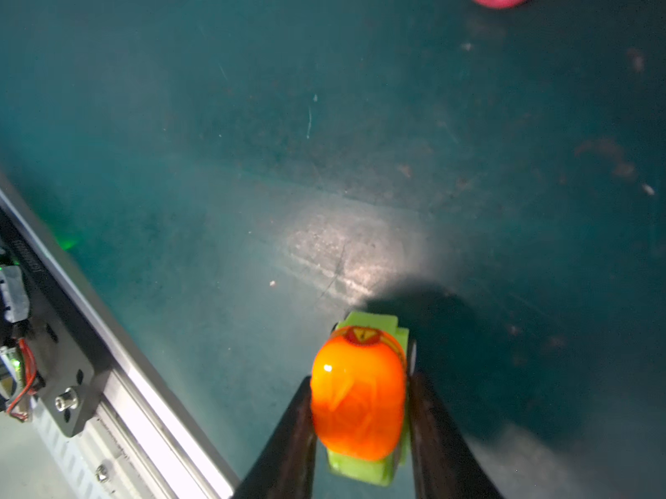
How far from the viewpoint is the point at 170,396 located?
165mm

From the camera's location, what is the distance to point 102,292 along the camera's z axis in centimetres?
18.4

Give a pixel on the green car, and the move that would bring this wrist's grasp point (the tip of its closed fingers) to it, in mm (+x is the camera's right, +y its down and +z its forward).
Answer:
(361,471), offset (-1, 9, -20)

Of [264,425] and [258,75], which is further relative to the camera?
[264,425]

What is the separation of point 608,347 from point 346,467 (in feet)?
0.265

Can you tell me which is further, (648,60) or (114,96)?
(114,96)

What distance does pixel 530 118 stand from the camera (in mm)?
76

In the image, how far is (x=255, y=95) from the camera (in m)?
0.116

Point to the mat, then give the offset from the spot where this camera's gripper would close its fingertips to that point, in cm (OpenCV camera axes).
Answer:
(257,151), offset (-4.0, -8.5, 2.3)

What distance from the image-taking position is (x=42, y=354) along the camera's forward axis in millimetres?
185

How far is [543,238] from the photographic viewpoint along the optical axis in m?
0.079

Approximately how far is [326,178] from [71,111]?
0.174 metres

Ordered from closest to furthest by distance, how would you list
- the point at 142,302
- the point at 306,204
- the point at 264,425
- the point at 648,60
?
1. the point at 648,60
2. the point at 306,204
3. the point at 264,425
4. the point at 142,302

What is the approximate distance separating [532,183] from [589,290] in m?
0.033

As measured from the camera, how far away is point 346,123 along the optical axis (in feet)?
0.331

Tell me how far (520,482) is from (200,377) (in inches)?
5.75

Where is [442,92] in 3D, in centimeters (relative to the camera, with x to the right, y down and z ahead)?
(3.5, -4.7, 8.5)

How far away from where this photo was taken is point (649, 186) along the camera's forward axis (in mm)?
67

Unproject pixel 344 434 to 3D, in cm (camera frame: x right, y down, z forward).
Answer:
(0.3, 4.3, 7.2)
